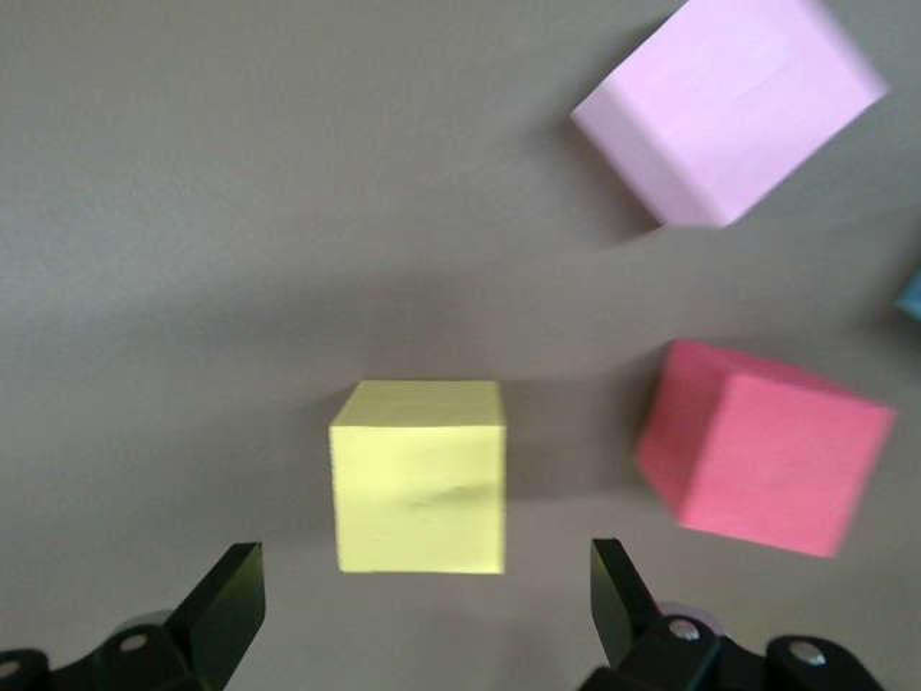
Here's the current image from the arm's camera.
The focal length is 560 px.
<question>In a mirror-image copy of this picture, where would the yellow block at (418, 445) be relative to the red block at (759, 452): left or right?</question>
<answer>Right.</answer>
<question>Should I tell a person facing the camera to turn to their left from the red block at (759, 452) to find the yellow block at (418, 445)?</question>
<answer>No.</answer>
